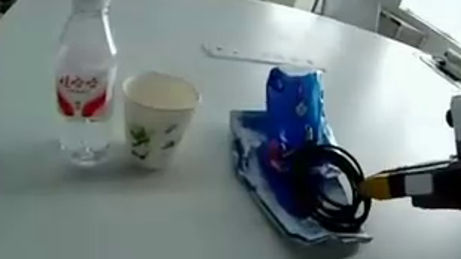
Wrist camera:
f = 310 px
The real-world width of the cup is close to 6 centimeters.
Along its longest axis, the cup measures 9 centimeters.
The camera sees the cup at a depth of 27 centimeters.
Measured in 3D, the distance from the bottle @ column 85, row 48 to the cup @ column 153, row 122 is 9 centimeters.
